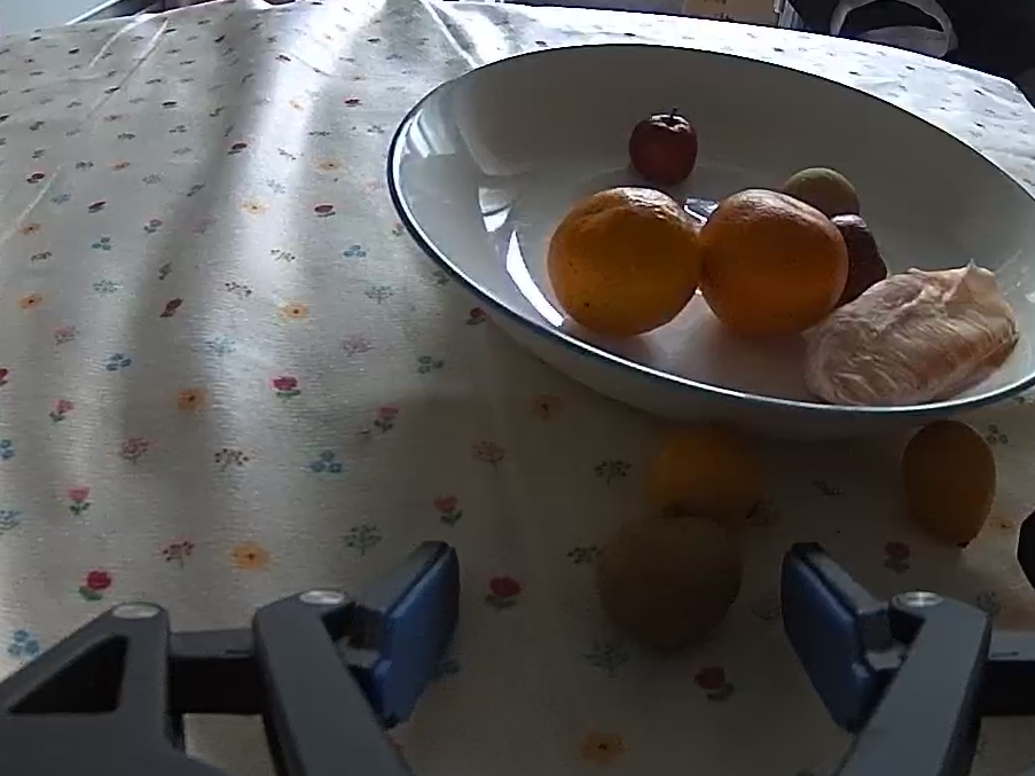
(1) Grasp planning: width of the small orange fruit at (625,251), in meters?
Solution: Best guess: 0.038 m.
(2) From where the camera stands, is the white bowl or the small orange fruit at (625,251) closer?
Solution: The small orange fruit.
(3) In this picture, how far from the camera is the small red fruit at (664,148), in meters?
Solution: About 0.292 m from the camera.
